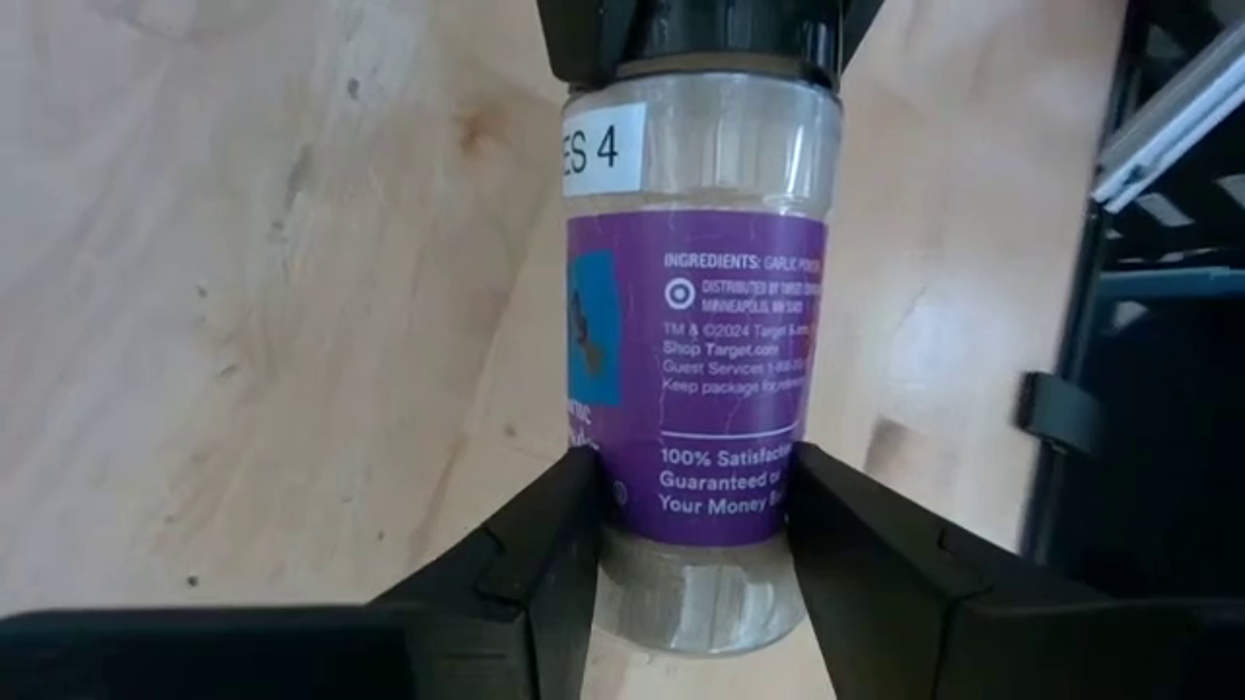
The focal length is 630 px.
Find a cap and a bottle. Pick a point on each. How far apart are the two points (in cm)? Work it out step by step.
Cap: at (604, 32), depth ≈ 8.6 cm
Bottle: at (703, 115), depth ≈ 8.4 cm
Difference in the image plane ≈ 1.8 cm
Depth difference = 8.6 − 8.4 = 0.2 cm
Total distance = √(difference in the image plane² + depth difference²) = √(1.8² + 0.2²) = 1.8 cm
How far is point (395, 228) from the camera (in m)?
0.165
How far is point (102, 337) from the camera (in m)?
0.139
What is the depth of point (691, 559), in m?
0.091
